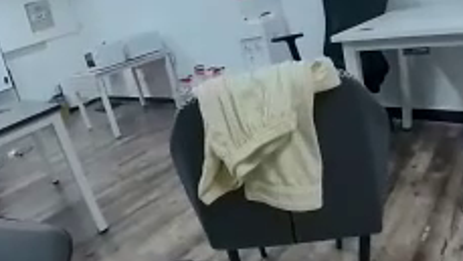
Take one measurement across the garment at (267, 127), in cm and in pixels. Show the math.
Physical size ≈ 20.6 cm
Edge pixels: (267, 67), (267, 203)
Size in pixels = 203 − 67 = 136 px
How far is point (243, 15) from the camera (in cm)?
233.3
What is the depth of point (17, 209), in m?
2.054
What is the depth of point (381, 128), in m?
0.475
